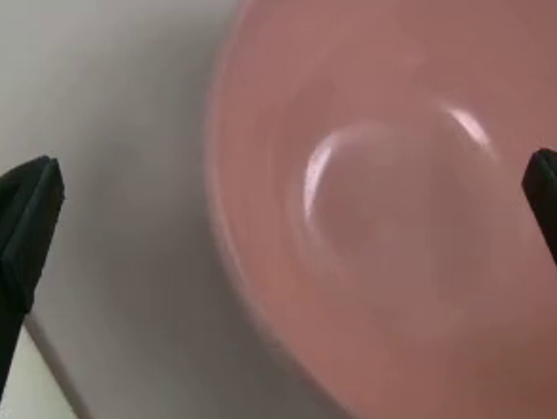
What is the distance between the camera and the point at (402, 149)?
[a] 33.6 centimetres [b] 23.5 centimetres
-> [b]
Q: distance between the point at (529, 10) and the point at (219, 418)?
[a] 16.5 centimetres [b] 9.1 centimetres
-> [a]
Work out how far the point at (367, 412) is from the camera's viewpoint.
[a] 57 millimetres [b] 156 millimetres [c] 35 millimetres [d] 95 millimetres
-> [b]
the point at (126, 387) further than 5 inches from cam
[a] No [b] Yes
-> [b]
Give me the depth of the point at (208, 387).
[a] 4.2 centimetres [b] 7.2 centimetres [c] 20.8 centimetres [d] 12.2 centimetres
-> [c]
